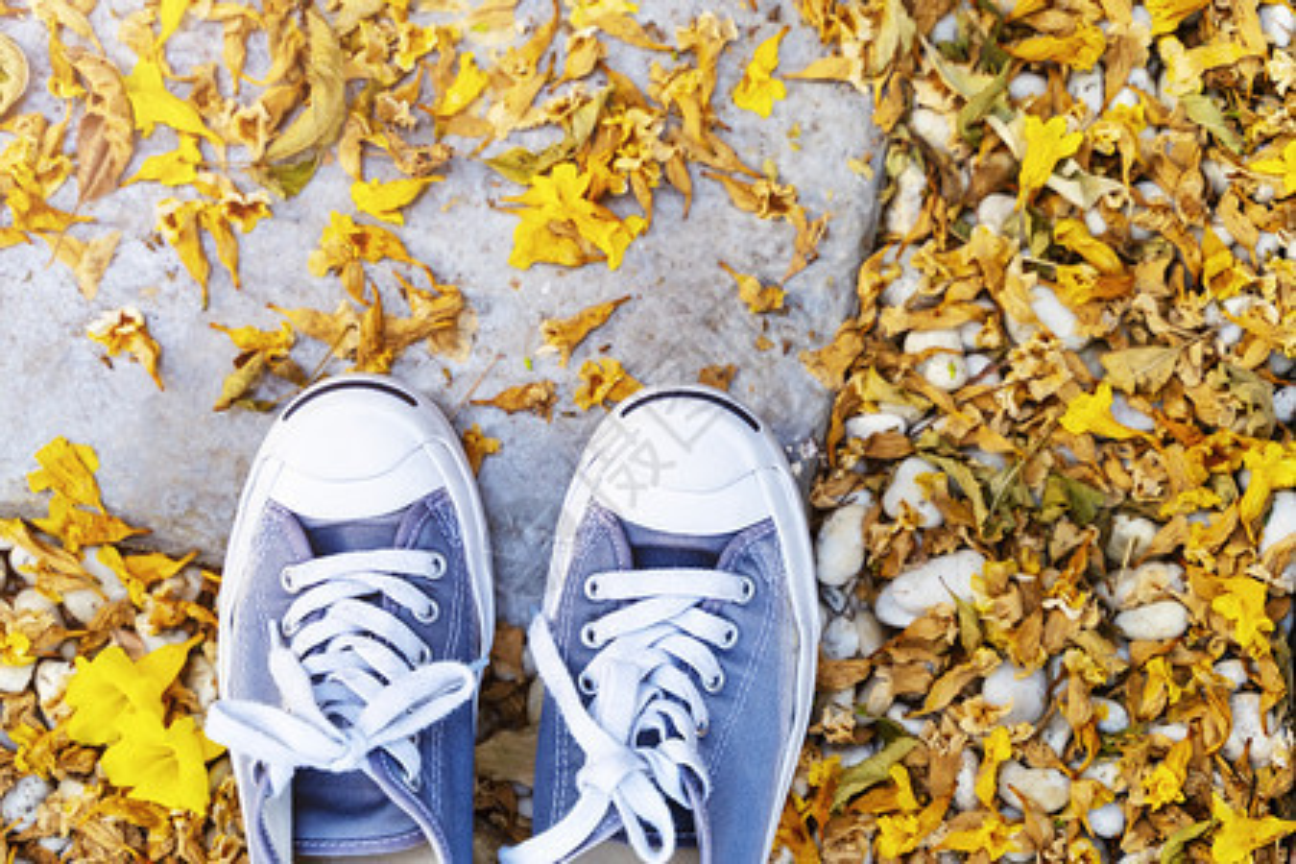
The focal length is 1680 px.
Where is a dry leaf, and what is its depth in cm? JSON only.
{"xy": [102, 128], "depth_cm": 70.2}
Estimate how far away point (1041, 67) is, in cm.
70.5
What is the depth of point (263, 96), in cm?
69.8
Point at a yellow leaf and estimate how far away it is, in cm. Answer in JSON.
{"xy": [324, 96], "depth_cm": 69.6}
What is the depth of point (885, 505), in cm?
70.9
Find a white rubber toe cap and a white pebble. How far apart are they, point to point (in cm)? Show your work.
White rubber toe cap: at (684, 462), depth: about 69.4 cm
White pebble: at (928, 588), depth: about 70.0 cm
Offset across the image: about 11.5 cm
Depth offset = 70.0 - 69.4 = 0.6 cm
Straight-line distance = sqrt(offset across the image^2 + depth offset^2) = sqrt(11.5^2 + 0.6^2) = 11.5 cm
